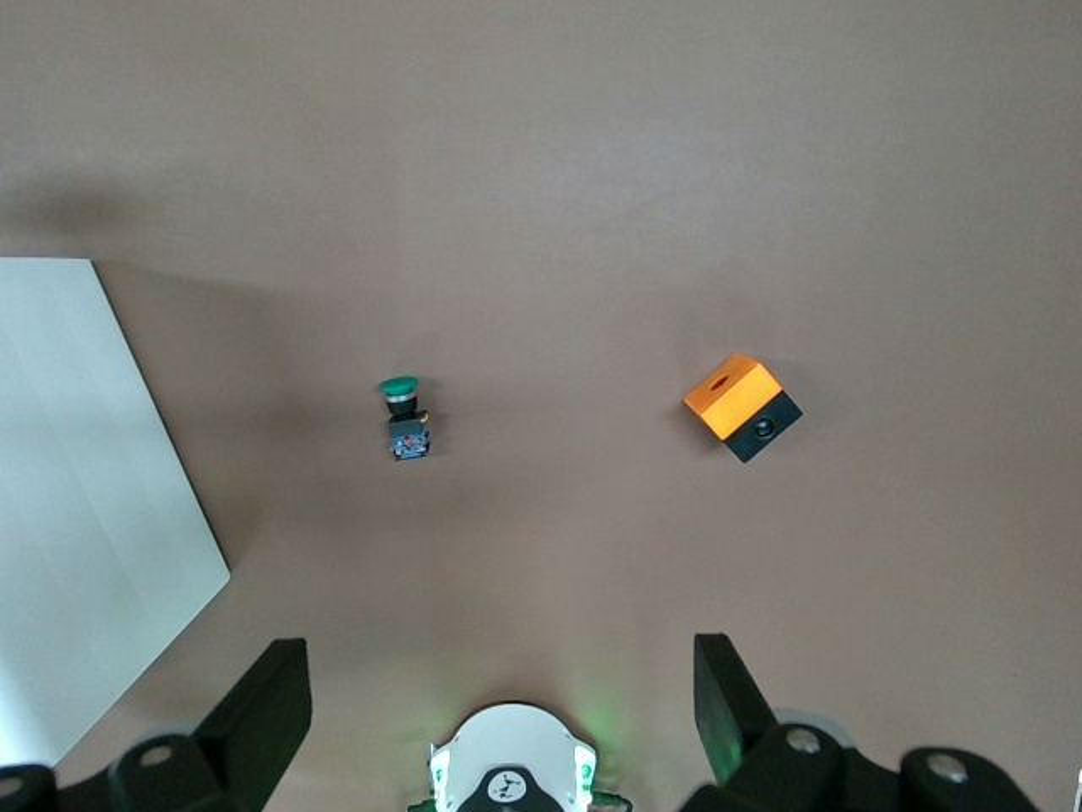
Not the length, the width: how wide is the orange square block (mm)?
Looks like 71mm.

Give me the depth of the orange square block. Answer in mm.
It's 594mm away.

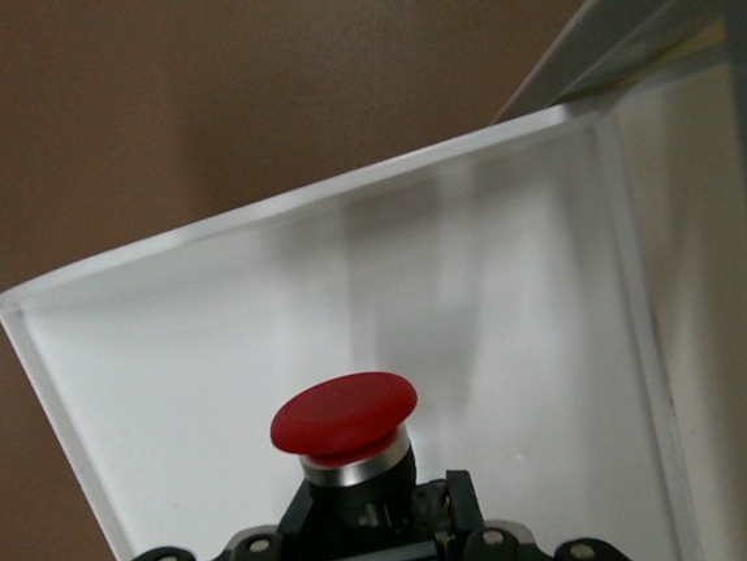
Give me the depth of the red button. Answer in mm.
It's 129mm away.

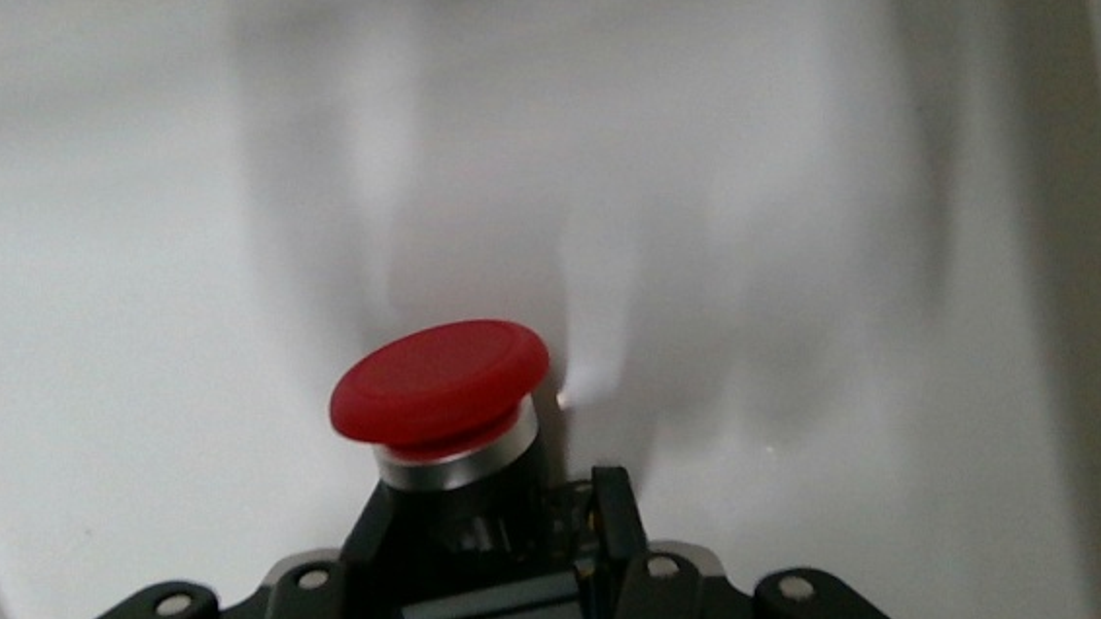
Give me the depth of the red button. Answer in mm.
It's 129mm away.

